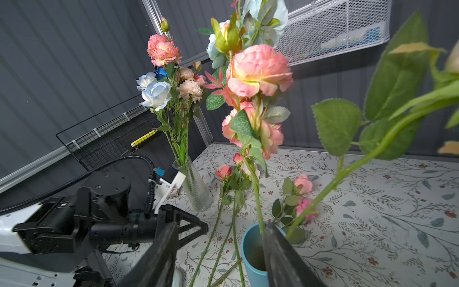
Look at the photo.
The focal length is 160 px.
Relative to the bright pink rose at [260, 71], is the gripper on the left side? yes
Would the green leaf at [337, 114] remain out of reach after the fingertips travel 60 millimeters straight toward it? yes
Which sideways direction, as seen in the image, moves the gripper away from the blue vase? left
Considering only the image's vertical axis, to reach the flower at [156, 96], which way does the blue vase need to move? up
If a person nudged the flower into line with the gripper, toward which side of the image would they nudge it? right
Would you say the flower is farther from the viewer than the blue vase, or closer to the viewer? farther
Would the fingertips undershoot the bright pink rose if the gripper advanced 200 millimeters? no
